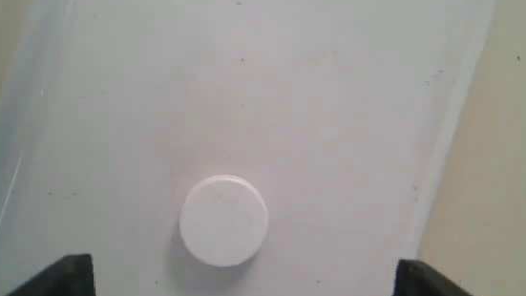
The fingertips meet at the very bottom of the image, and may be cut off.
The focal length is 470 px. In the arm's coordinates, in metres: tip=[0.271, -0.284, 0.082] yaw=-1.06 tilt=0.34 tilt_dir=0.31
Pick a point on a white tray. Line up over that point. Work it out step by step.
White tray: at (308, 78)
Going straight down, the gripper lands at: (233, 234)
Offset right in the image: about 0.035 m
Offset up in the image: about 0.070 m
Image right, in the arm's axes = (cos(yaw), sin(yaw)) = (cos(-1.06), sin(-1.06)) = (0.489, -0.872)
Image up, in the arm's axes = (-sin(yaw), cos(yaw)) = (0.872, 0.489)
Move = offset right * image right + offset up * image up = 0.035 * (0.489, -0.872) + 0.070 * (0.872, 0.489) = (0.078, 0.004) m
Goal = tip + move = (0.271, -0.284) + (0.078, 0.004) = (0.349, -0.280) m
Length of the move = sqrt(0.078^2 + 0.004^2) = 0.078 m
Lined up before moving (within 0.02 m)? 0.078 >= 0.02, so no
